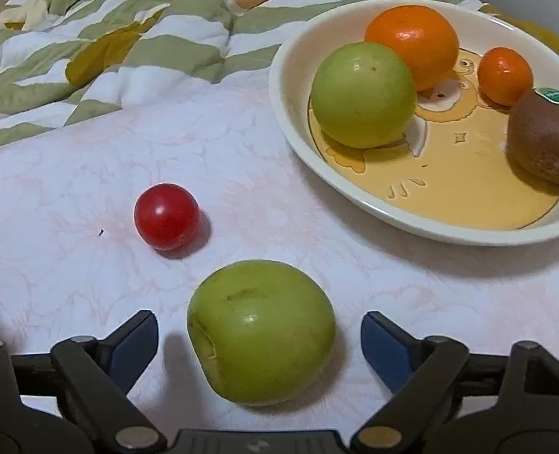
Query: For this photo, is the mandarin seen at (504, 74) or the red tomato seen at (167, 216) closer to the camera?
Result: the red tomato
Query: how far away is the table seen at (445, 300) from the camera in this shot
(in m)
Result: 0.170 m
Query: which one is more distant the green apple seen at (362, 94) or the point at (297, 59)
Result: the point at (297, 59)
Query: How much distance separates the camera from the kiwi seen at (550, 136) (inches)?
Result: 6.6 in
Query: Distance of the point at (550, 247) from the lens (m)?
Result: 0.178 m
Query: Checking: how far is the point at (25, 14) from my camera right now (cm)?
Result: 76.0 cm
